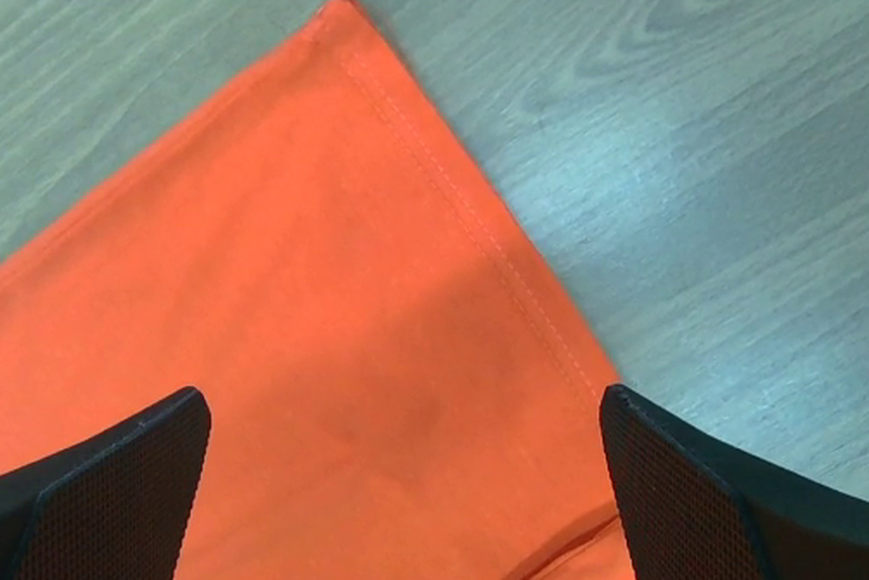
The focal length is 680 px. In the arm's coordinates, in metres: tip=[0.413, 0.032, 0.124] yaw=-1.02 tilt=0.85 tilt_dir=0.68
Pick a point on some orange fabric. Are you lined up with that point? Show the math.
Orange fabric: at (405, 556)
Where the gripper would land if it went straight down: (454, 356)
Error right in the picture ≈ -0.020 m
Error up in the picture ≈ -0.078 m
Picture right, in the arm's axes = (cos(yaw), sin(yaw)) = (cos(-1.02), sin(-1.02)) = (0.523, -0.852)
Picture up, in the arm's axes = (-sin(yaw), cos(yaw)) = (0.852, 0.523)
Move = error right × picture right + error up × picture up = -0.020 × (0.523, -0.852) + (-0.078) × (0.852, 0.523) = (-0.077, -0.024) m
Goal = tip + move = (0.413, 0.032) + (-0.077, -0.024) = (0.336, 0.008) m
Length of the move = √((-0.077)² + (-0.024)²) = 0.081 m
Lined up (within 0.02 m)? 0.081 ≥ 0.02, so no
